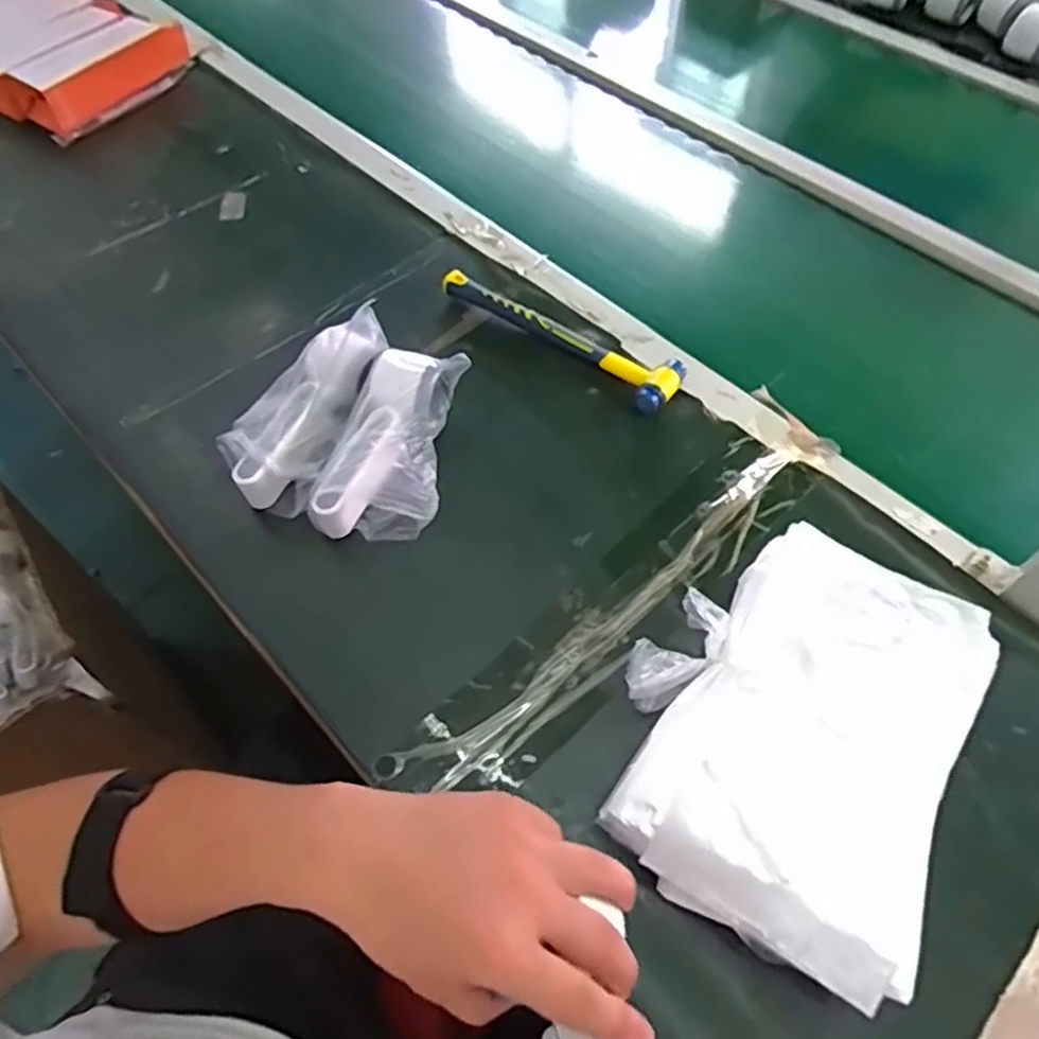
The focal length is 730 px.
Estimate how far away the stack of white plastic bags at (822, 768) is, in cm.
45.5
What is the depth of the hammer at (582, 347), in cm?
66.4
